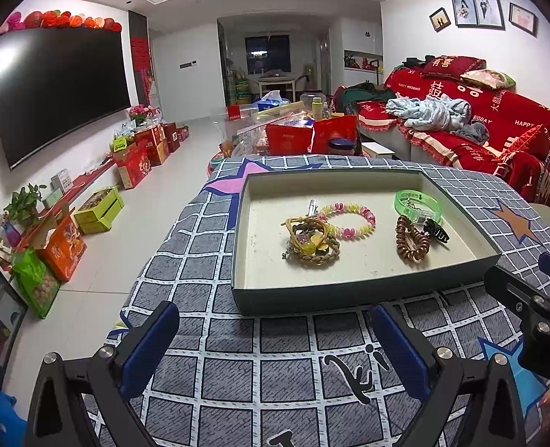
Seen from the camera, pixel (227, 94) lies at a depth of 438.6cm.
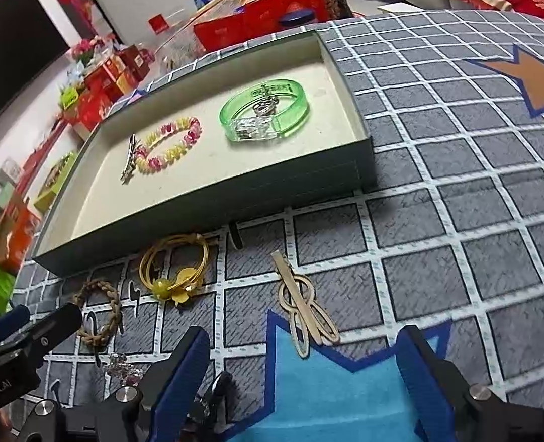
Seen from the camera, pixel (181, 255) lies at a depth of 19.9cm.
